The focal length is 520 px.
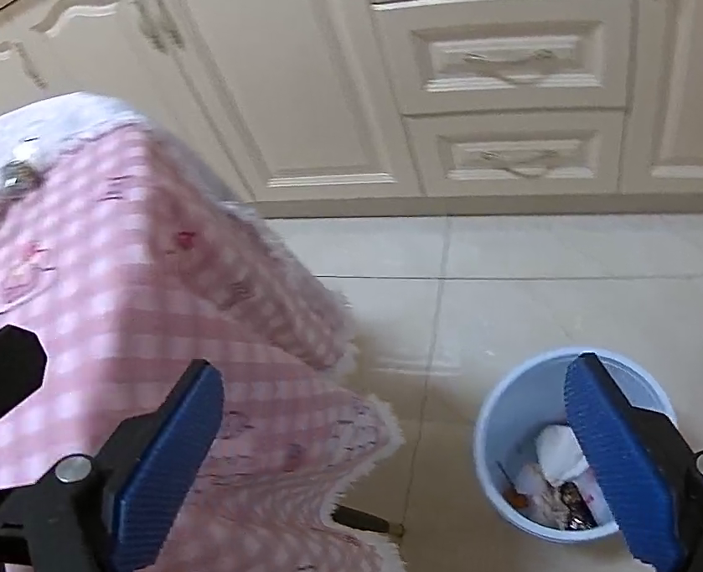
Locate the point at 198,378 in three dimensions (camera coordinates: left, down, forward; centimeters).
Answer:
(3.4, 2.1, 10.9)

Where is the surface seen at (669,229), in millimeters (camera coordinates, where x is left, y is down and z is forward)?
(-670, -105, 945)

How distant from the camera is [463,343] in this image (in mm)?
963

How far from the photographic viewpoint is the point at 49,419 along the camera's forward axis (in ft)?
0.67

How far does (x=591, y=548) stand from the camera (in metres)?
0.69

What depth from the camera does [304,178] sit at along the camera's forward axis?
1114 millimetres

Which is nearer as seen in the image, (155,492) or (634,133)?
(155,492)

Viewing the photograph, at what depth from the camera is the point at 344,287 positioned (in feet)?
3.67

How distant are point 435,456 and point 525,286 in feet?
1.25

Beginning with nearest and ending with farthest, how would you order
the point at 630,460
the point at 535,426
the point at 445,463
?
the point at 630,460
the point at 535,426
the point at 445,463

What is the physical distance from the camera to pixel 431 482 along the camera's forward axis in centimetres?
83.5

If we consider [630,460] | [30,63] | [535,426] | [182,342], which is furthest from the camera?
[30,63]

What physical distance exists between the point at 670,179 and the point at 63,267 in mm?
1012

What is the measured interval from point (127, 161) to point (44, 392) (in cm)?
16.1

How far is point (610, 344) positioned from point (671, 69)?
0.50m

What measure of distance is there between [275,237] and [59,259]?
0.683 feet

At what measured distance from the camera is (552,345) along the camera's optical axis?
905 millimetres

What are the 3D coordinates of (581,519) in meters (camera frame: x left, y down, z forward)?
(-0.337, 0.365, 0.673)

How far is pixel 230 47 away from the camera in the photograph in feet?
2.78

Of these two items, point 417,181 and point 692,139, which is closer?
point 692,139

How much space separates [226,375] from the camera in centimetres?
29.4

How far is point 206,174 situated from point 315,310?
0.577ft

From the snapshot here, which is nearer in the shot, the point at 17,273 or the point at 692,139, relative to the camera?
the point at 17,273
